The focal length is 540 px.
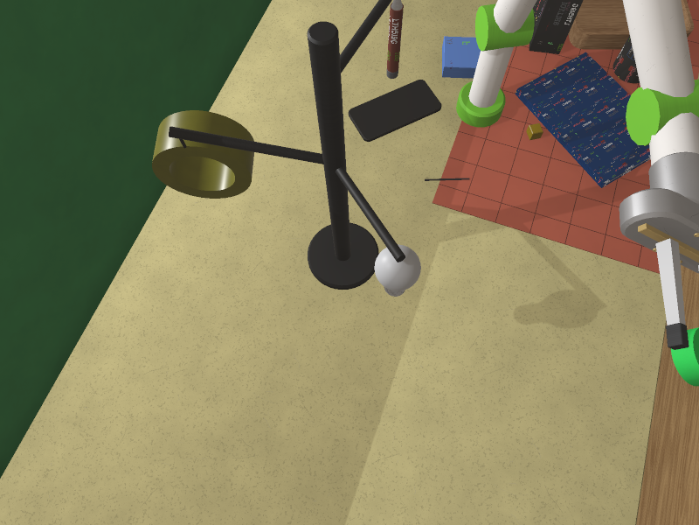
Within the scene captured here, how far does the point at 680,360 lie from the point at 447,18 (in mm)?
812

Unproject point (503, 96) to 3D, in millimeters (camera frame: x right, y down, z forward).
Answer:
(262, -282, 919)

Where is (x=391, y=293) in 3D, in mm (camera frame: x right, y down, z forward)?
(48, 35, 609)

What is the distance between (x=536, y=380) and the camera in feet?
2.525

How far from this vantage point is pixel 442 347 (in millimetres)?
791

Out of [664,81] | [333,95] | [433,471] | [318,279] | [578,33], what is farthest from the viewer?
[578,33]

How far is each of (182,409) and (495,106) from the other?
69.1 centimetres

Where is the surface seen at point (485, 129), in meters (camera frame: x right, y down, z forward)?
(0.235, -0.229, 0.936)

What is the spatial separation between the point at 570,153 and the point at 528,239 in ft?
0.591

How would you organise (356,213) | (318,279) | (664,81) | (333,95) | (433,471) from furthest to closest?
(356,213) → (318,279) → (433,471) → (664,81) → (333,95)

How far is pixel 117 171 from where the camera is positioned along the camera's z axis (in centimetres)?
77.1

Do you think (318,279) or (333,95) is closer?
(333,95)

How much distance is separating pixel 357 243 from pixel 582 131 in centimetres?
43.1

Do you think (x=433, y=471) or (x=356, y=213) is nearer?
(x=433, y=471)

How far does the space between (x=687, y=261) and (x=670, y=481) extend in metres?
0.966

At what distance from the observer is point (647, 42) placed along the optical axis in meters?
0.526

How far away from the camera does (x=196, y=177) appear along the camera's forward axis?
0.677 m

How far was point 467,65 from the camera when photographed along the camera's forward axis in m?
0.957

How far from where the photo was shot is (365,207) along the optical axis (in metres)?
0.564

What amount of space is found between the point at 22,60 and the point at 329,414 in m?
0.561

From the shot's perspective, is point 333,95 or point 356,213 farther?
point 356,213

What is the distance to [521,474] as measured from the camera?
2.368ft

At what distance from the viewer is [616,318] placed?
80.2 cm
